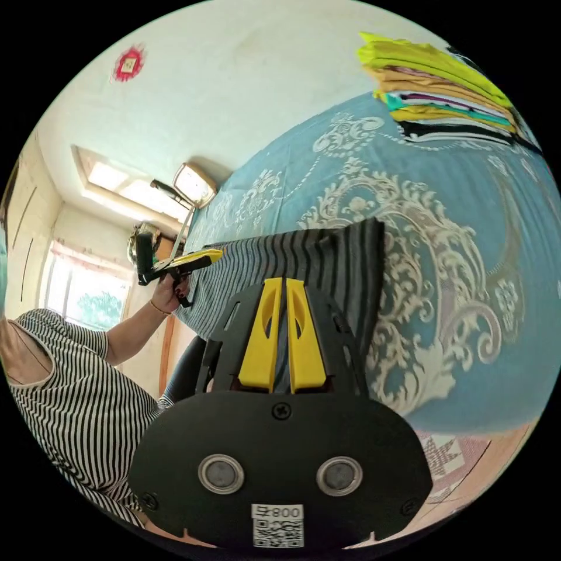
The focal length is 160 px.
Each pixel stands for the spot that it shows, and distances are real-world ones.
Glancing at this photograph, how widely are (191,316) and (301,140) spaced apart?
2.697 feet

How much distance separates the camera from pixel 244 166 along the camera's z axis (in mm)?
845

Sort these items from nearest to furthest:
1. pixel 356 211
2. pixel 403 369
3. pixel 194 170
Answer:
pixel 403 369
pixel 356 211
pixel 194 170

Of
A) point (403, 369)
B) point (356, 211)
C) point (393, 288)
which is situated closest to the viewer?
point (403, 369)

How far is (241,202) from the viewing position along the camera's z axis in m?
0.68

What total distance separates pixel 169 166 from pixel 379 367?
161.7 centimetres

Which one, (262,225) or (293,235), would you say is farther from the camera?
(262,225)

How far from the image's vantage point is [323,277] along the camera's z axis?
0.859 feet

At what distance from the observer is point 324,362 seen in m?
0.07

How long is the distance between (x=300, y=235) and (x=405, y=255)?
0.19 meters

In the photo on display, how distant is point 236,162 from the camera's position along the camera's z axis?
0.89 metres

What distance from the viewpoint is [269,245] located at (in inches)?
14.45

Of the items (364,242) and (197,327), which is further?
(197,327)

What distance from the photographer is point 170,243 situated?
7.669ft

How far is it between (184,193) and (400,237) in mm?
1559

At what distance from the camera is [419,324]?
0.511 feet

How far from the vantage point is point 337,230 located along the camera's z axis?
10.34 inches

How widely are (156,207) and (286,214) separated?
231.2 cm

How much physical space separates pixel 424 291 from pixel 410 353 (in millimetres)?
80

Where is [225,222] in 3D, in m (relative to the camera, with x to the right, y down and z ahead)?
(-0.271, -0.295, 0.729)

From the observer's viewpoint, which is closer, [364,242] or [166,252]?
[364,242]

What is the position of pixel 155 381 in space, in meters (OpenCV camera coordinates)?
(-2.714, 2.082, 2.482)

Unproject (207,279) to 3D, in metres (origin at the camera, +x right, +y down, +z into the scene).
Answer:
(-0.278, -0.018, 0.570)
